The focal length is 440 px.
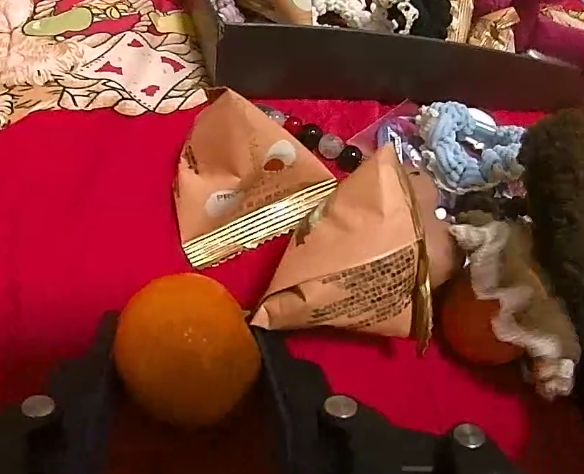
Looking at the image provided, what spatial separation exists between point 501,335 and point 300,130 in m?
0.11

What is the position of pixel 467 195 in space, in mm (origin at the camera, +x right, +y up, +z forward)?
(73, 15, 170)

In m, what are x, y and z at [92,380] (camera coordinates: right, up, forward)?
(-0.040, -0.031, 0.081)

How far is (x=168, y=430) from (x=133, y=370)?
0.087ft

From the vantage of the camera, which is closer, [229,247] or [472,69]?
[229,247]

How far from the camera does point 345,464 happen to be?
0.07 meters

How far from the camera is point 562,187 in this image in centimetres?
10.3

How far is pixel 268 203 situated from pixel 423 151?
0.09m

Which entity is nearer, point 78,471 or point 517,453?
point 78,471

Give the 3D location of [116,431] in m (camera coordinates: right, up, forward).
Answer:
(-0.042, -0.051, 0.097)

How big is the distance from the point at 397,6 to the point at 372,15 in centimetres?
2.9

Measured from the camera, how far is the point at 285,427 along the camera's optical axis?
7.9 centimetres

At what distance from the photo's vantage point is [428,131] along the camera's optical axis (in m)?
0.18

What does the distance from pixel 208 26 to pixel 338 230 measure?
118 mm

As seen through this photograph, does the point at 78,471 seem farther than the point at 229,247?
No

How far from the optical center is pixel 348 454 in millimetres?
72

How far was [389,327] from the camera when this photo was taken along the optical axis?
11.4 centimetres

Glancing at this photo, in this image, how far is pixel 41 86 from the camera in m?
0.15

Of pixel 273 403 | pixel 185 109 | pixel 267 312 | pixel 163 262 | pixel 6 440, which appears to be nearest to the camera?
pixel 6 440

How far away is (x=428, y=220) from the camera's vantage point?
0.13 meters

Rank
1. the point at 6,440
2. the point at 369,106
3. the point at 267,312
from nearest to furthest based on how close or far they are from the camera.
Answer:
the point at 6,440
the point at 267,312
the point at 369,106

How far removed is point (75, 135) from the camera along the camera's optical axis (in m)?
0.14

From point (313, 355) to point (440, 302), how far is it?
0.05m
